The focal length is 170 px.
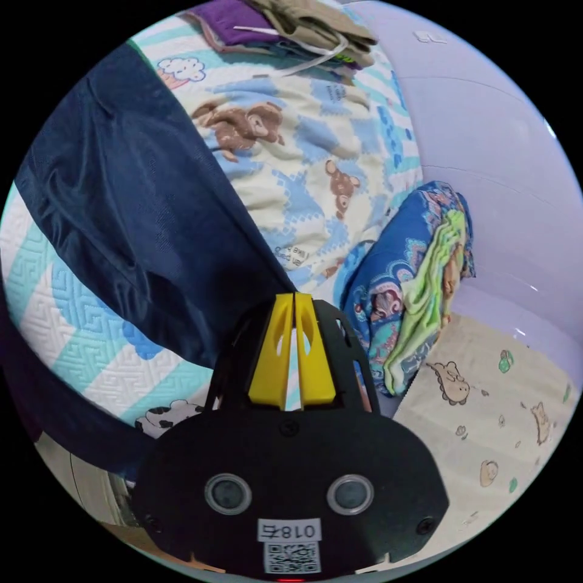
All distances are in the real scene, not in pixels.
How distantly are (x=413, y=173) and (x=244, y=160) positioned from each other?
1.06 meters

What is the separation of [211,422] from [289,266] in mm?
191

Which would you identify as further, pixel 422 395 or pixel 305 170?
pixel 422 395

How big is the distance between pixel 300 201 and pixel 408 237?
469mm

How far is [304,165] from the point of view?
0.17 meters

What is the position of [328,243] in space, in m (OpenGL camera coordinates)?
(0.051, 0.077, -0.236)

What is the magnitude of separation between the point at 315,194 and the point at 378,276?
0.974 feet

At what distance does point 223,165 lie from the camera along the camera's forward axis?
11.4 centimetres

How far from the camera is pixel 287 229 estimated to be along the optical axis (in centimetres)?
18.6

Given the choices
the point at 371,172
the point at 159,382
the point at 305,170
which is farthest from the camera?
the point at 371,172

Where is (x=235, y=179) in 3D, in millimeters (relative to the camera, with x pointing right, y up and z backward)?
(-51, 105, -127)

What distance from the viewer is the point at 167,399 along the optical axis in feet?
0.71

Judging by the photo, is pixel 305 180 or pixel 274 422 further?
pixel 305 180

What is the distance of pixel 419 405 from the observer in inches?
19.54

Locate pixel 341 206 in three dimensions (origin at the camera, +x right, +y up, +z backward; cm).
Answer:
(7.4, 13.6, -23.2)

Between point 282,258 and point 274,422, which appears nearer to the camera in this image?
point 274,422

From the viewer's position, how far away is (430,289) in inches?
14.76

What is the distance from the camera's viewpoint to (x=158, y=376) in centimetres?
20.0

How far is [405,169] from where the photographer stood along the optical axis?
57.6cm

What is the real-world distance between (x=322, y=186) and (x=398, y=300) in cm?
31.9

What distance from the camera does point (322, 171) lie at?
19.0 cm

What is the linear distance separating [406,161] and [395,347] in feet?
2.84

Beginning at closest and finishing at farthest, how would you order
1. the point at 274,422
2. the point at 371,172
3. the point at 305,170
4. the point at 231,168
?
1. the point at 274,422
2. the point at 231,168
3. the point at 305,170
4. the point at 371,172
